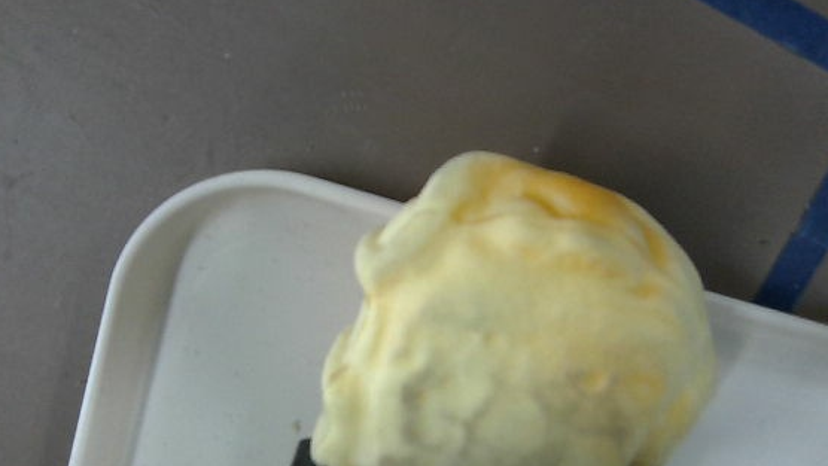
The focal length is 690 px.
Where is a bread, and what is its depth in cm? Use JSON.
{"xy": [524, 361], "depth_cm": 11.8}
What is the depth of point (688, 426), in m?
0.134
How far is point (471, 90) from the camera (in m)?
0.154
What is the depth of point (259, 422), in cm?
16.1
